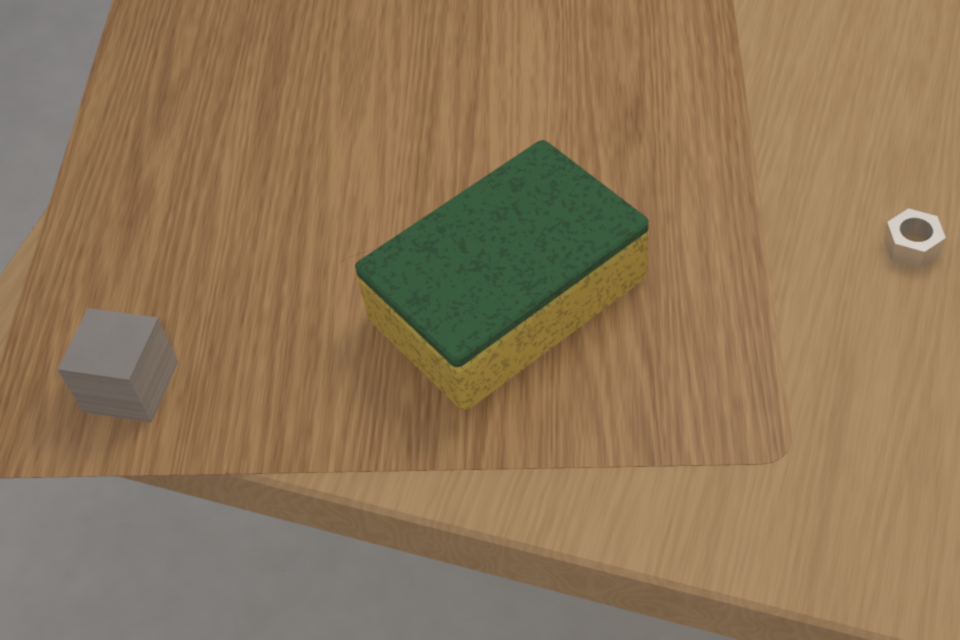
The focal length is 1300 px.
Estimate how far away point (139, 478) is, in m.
0.502
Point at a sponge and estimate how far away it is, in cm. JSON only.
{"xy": [504, 271], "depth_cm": 47.2}
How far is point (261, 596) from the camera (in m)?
1.196
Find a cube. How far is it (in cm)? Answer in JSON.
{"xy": [119, 365], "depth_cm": 46.9}
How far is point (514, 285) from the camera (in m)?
0.468
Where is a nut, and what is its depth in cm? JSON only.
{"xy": [918, 228], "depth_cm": 50.7}
